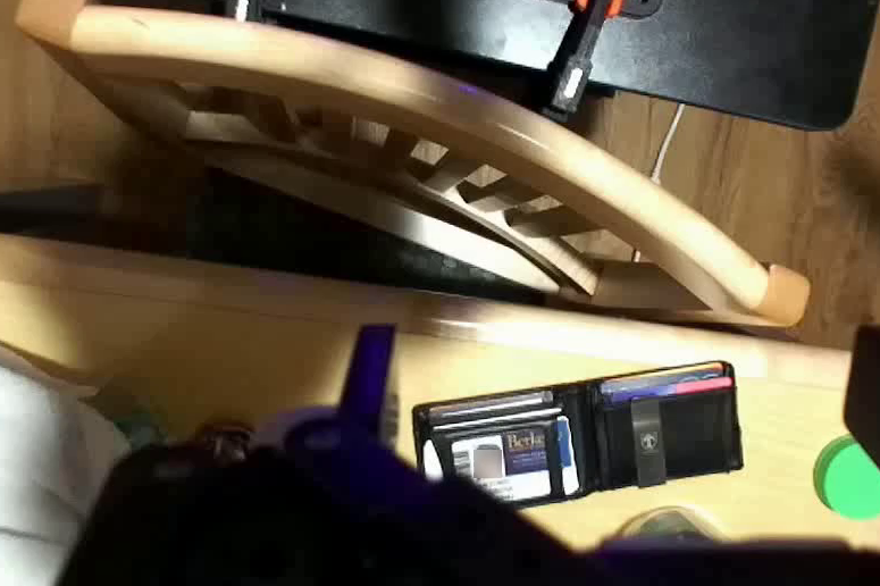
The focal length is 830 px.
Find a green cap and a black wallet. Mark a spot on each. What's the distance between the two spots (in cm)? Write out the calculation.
Green cap: at (854, 490), depth: about 61.1 cm
Black wallet: at (562, 442), depth: about 58.6 cm
Difference in the image plane: about 22.0 cm
Depth difference = 61.1 - 58.6 = 2.5 cm
Total distance = sqrt(difference in the image plane^2 + depth difference^2) = sqrt(22.0^2 + 2.5^2) = 22.1 cm
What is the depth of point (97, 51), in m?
0.442
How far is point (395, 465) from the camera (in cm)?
10.9
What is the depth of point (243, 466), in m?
0.117
